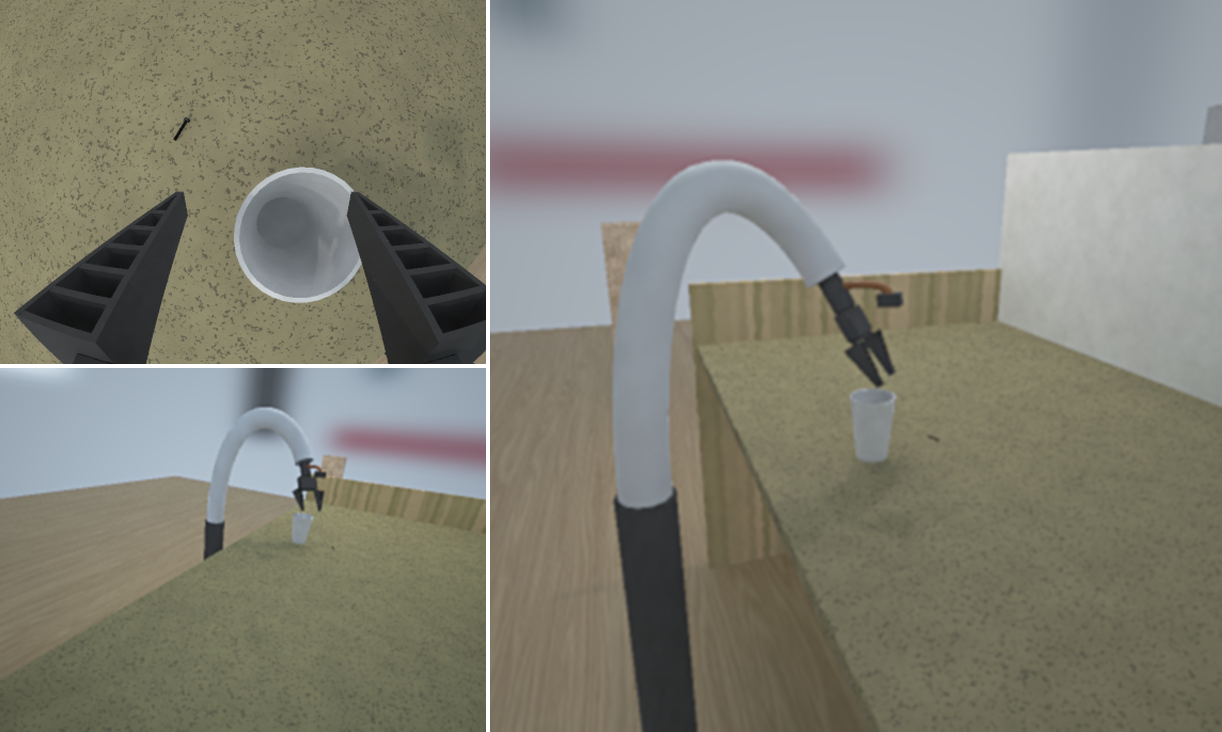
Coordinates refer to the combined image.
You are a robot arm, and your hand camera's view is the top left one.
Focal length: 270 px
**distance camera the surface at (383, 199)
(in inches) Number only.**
10.0

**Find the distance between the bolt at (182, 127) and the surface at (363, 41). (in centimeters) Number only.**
23.2

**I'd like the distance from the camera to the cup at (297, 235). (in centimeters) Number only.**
25.1

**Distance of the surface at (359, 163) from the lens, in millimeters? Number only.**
259

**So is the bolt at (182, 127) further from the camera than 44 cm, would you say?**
no

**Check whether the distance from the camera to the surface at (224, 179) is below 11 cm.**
no

